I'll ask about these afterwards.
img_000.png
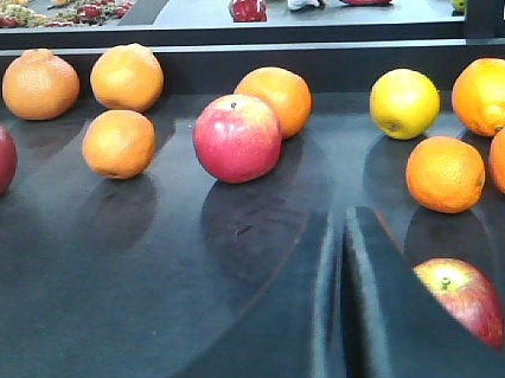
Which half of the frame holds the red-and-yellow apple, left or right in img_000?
Right
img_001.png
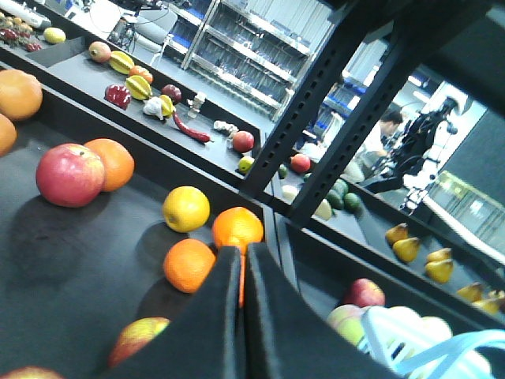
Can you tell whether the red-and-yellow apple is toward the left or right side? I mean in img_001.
Left
